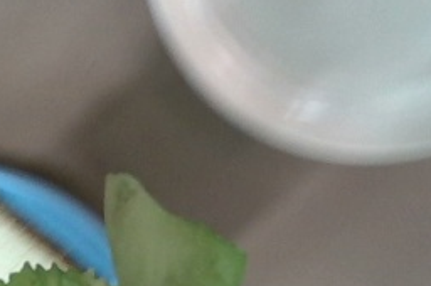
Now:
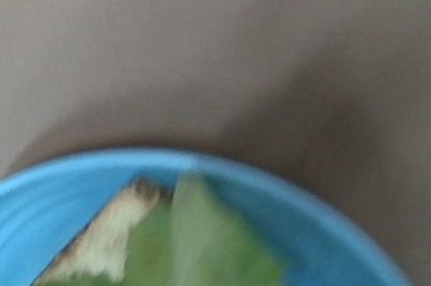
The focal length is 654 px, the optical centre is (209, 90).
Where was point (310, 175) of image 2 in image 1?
[71, 174]
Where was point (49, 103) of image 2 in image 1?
out of view
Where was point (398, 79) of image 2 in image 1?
[120, 122]
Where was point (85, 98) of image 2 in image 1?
out of view
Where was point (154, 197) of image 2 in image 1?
out of view
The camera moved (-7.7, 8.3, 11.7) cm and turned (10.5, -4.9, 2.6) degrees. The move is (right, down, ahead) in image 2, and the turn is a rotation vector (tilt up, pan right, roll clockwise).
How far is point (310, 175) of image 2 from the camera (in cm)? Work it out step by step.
In image 1: (71, 174)
Lens distortion: small
Corrected for the turn = (71, 174) rotated by (-10.5, 4.9, -2.6) degrees = (131, 303)
Disparity in x = 131 - 310 = -179 px
Pixels from centre = 131 - 209 = -78 px
Depth = (focal length * move right - pixels from centre * move ahead) / disparity = (654 * (-7.7) - (-78) * 11.7) / (-179) = (-5035.8 - (-912.6)) / (-179) = -4123.2 / (-179) = 23.0 cm
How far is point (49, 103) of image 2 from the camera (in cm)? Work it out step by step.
In image 1: out of view, so can't triangulate
Depth by eye ≈ 23.3 cm
